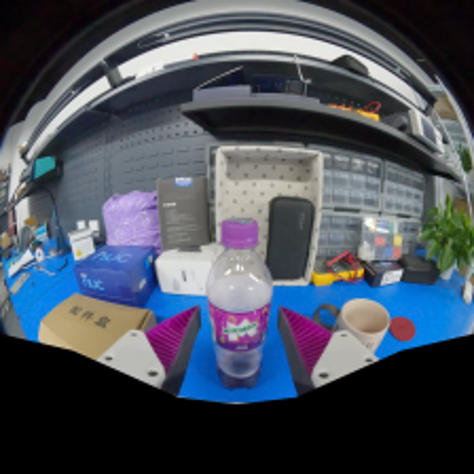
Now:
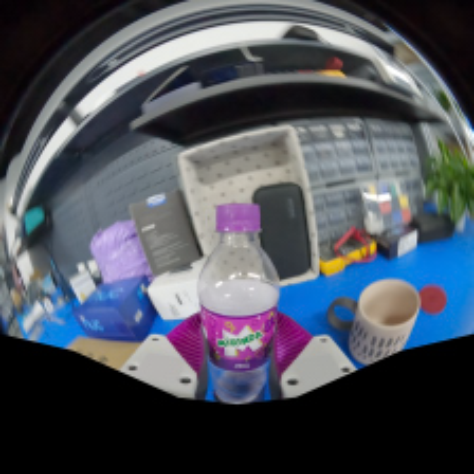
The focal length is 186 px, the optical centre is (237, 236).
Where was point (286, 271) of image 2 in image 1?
[282, 274]
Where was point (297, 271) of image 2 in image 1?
[291, 276]
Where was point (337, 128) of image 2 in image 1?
[358, 161]
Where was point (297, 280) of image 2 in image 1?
[290, 283]
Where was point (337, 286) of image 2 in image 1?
[323, 297]
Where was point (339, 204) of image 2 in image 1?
[341, 227]
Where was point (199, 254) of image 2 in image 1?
[209, 240]
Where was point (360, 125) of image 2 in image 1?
[379, 165]
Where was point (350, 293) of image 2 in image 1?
[334, 303]
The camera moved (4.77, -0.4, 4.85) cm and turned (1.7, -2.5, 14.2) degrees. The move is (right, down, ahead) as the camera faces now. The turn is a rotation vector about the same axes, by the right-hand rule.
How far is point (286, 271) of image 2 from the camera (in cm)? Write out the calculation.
Match in image 1: (282, 274)
Lens distortion: small
Corrected for the turn = (282, 274) rotated by (-1.7, 2.5, -14.2) degrees = (300, 267)
Disparity in x = 300 - 286 = 14 px
Pixels from centre = 300 - 237 = 63 px
Depth = (focal length * move right - pixels from centre * move ahead) / disparity = (186 * 4.77 - 63 * 4.85) / 14 = (887.22 - 305.55) / 14 = 581.67 / 14 = 41.5 cm
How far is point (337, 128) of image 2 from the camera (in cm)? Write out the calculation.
Match in image 1: (358, 161)
Lens distortion: too large to triangulate
Depth by eye: about 38.0 cm
